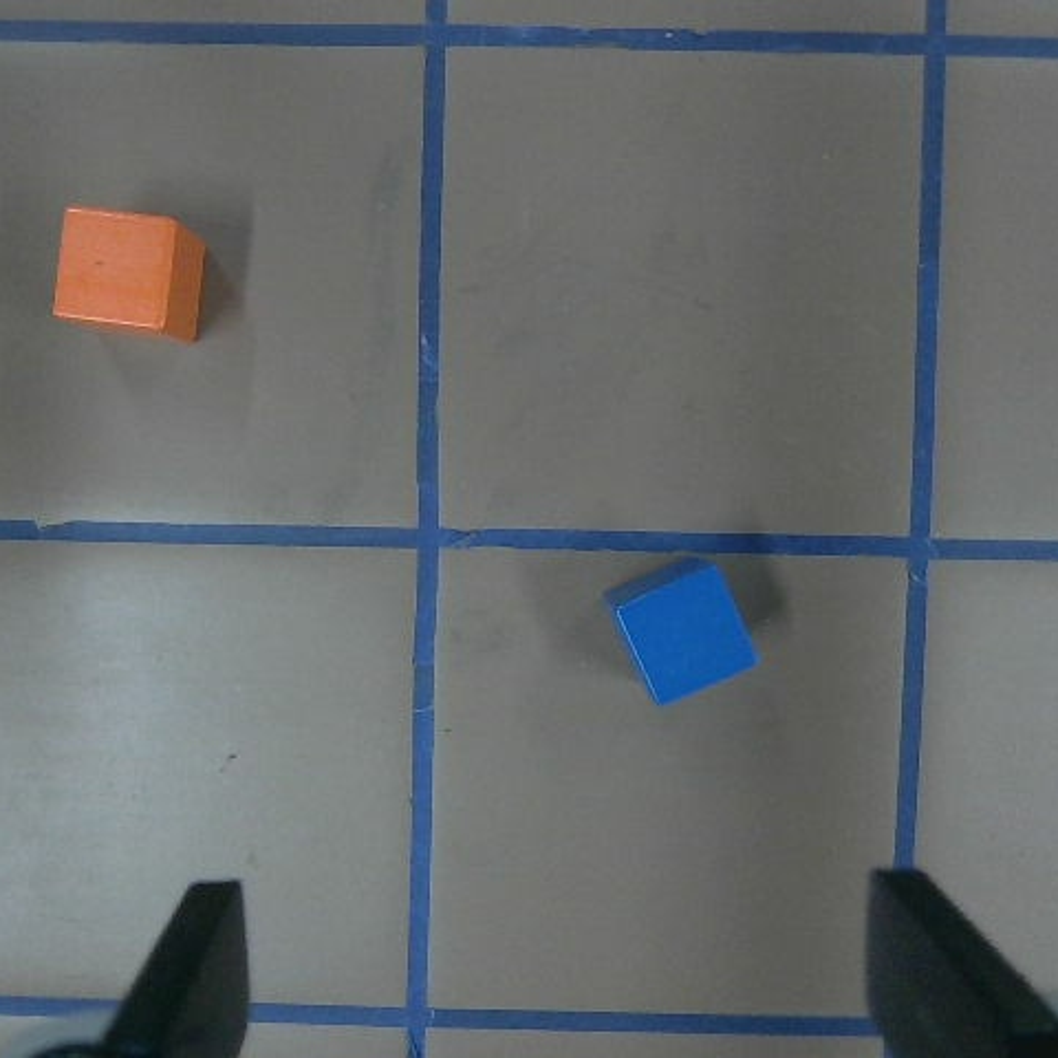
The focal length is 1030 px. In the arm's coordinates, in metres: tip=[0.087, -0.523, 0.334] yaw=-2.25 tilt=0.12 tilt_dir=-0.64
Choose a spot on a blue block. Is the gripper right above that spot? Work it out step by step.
Blue block: at (677, 616)
Going straight down, the gripper lands at: (505, 656)
Gap right in the picture ≈ 0.075 m
Gap up in the picture ≈ 0.022 m
Picture right, in the arm's axes = (cos(yaw), sin(yaw)) = (cos(-2.25), sin(-2.25)) = (-0.628, -0.778)
Picture up, in the arm's axes = (-sin(yaw), cos(yaw)) = (0.778, -0.628)
Move = gap right × picture right + gap up × picture up = 0.075 × (-0.628, -0.778) + 0.022 × (0.778, -0.628) = (-0.030, -0.072) m
New position = tip + move = (0.087, -0.523) + (-0.030, -0.072) = (0.057, -0.595) m
Distance to move = √((-0.030)² + (-0.072)²) = 0.078 m
Lined up (within 0.02 m)? 0.078 ≥ 0.02, so no
